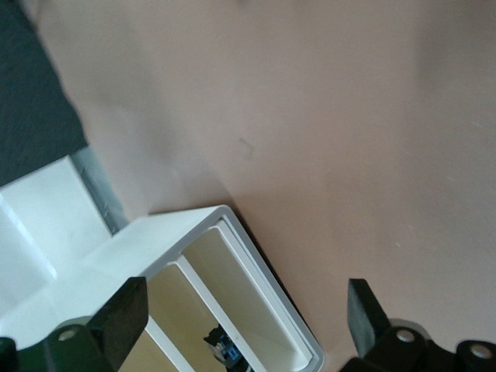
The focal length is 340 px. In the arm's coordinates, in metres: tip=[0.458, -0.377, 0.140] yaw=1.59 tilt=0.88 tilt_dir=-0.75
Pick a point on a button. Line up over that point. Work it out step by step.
Button: pixel (224, 350)
Spot straight below the gripper: (381, 154)
Gap right in the picture ≈ -0.098 m
Gap up in the picture ≈ -0.283 m
Picture right, in the arm's axes = (cos(yaw), sin(yaw)) = (cos(1.59), sin(1.59)) = (-0.019, 1.000)
Picture up, in the arm's axes = (-sin(yaw), cos(yaw)) = (-1.000, -0.019)
Move = gap right × picture right + gap up × picture up = -0.098 × (-0.019, 1.000) + (-0.283) × (-1.000, -0.019) = (0.285, -0.093) m
Target = tip + move = (0.458, -0.377) + (0.285, -0.093) = (0.743, -0.470) m
Distance to move = √(0.285² + (-0.093)²) = 0.300 m
Lined up to begin with (within 0.02 m)? 0.300 ≥ 0.02, so no
